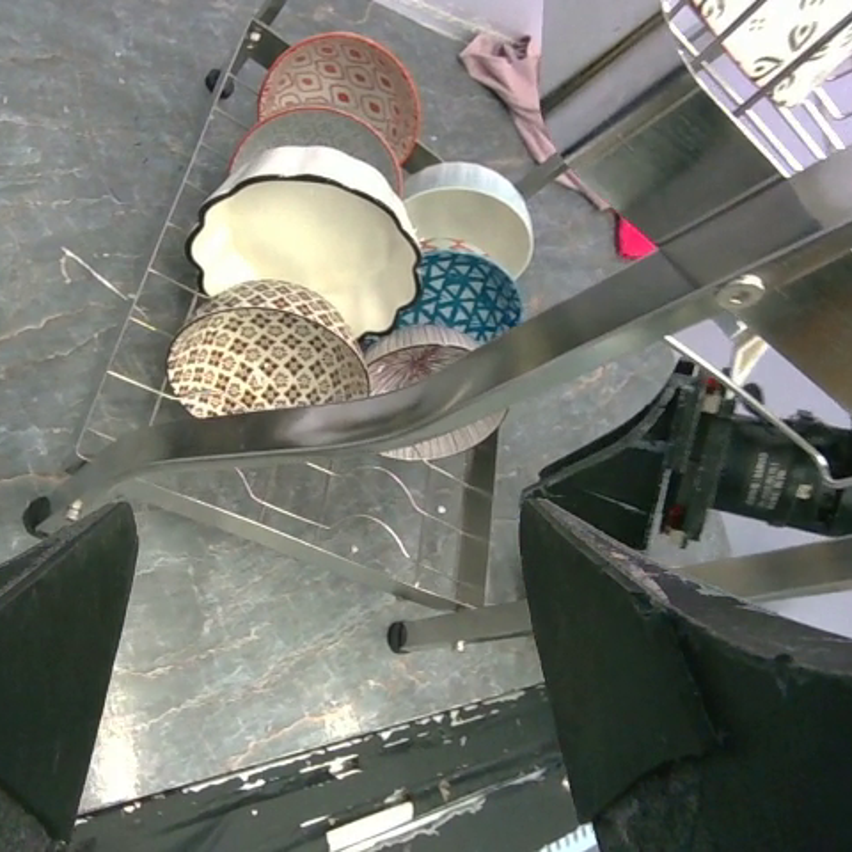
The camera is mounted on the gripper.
### Lateral shift needed to align the end effector with the white scalloped bowl near (299, 240)?
Left 1.7 centimetres

### Should the end effector go left or right so it's aligned with the blue patterned bowl near (467, 295)?
Right

### Identify whether the brown patterned bowl near (263, 352) is left or right of the gripper in the image.
Left

### what's the forward distance to the white scalloped bowl near (299, 240) from the fingertips along the approach axis
27.7 centimetres

### what's the forward distance to the brown patterned bowl near (263, 352) from the fingertips along the approach axis
21.0 centimetres

